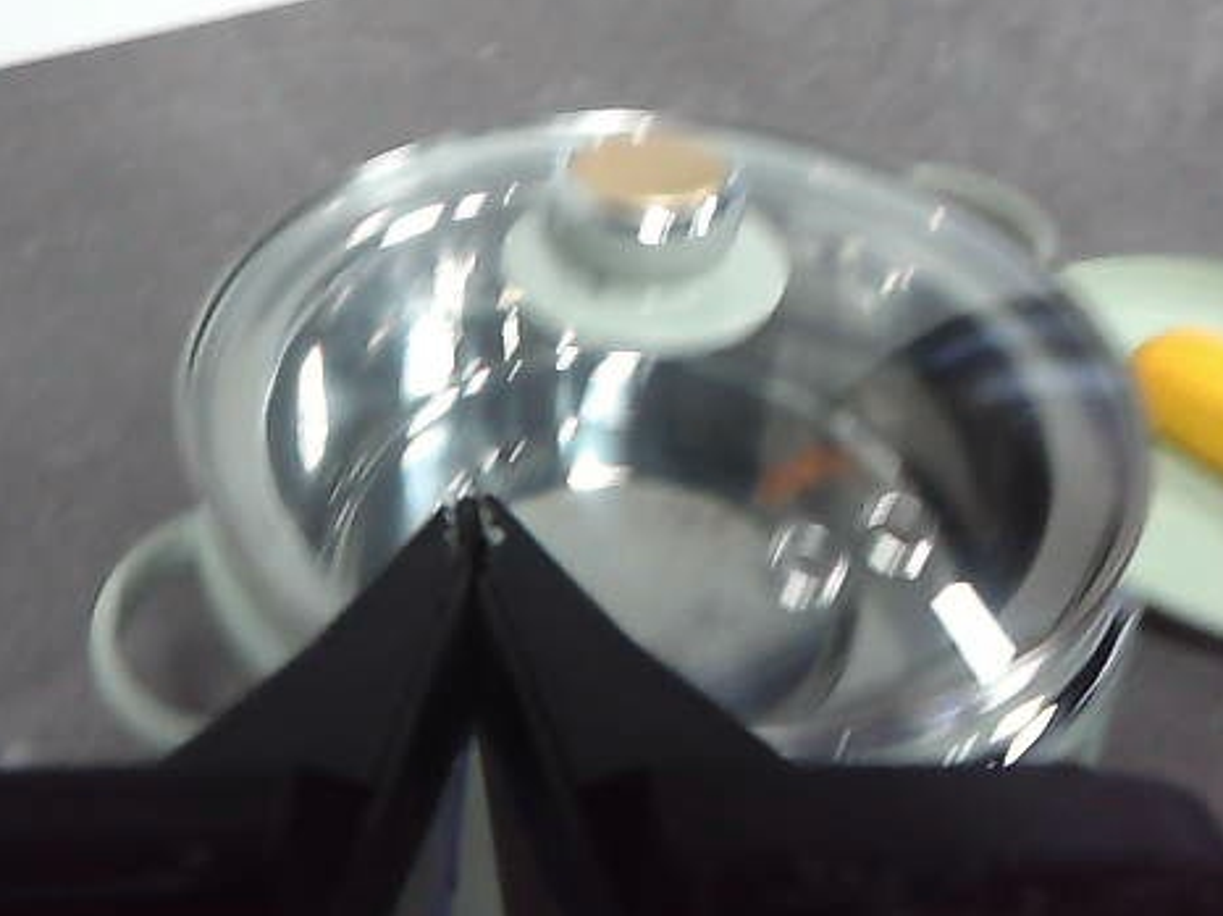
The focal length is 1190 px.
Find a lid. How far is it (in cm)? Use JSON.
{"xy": [875, 452], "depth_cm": 34.3}
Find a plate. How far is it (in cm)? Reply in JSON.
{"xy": [1213, 562], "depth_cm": 41.6}
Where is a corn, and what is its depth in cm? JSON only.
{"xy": [1219, 400], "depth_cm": 43.8}
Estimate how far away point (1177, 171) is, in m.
0.612
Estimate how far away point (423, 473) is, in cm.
36.2
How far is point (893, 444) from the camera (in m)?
0.340
